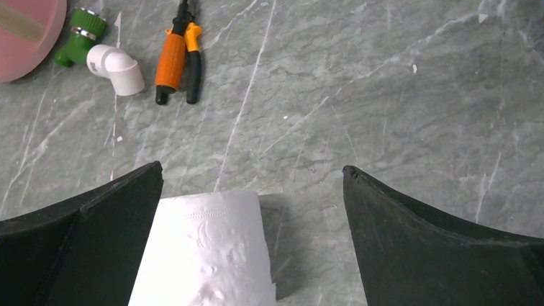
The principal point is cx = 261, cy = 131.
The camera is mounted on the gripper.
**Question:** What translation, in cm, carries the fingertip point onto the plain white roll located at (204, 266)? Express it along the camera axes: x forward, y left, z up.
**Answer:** 5.5, 3.2, -7.0

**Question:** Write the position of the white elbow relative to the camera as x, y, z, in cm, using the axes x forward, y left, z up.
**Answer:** 34.2, 16.6, 7.4

